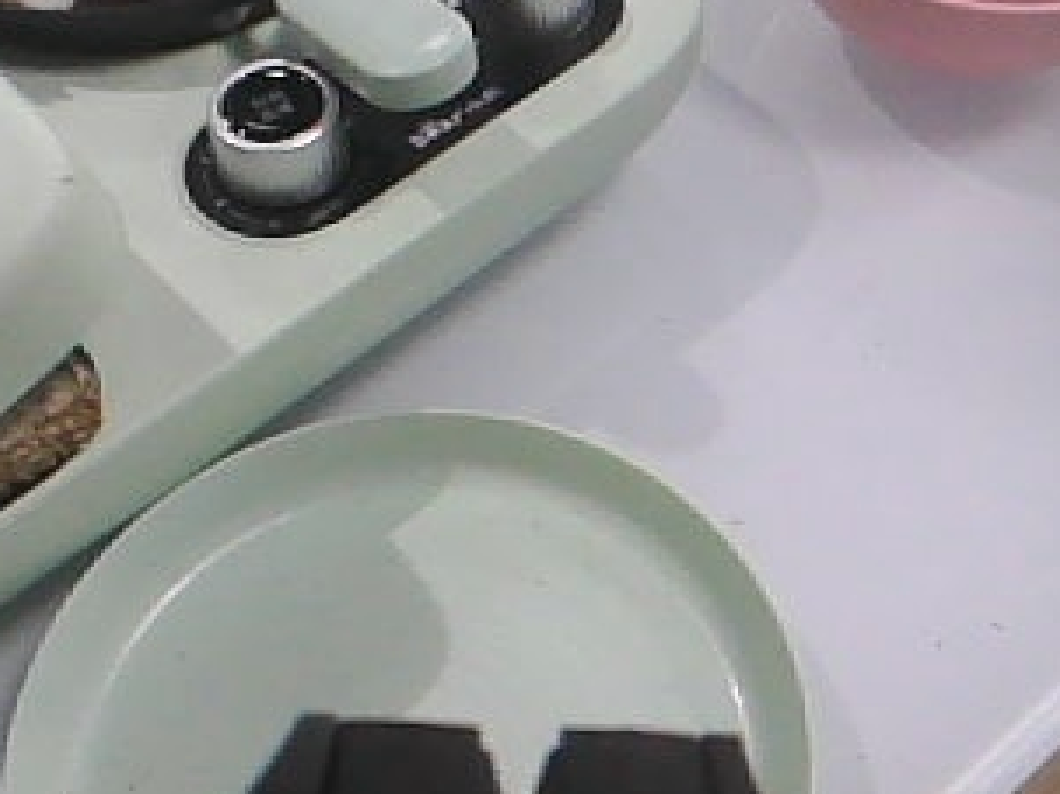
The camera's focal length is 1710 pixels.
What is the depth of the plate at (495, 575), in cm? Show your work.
Actual size ≈ 17.8 cm
Edges: (12, 733), (763, 599)
Apparent size = √((763 - 12)² + (733 - 599)²) = 763 px
Distance from the camera = focal length × actual size / apparent size = 1710 × 17.8 / 763 = 39.9 cm
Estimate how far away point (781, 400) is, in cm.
46.5
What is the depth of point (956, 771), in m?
0.41
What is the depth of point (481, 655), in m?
0.42
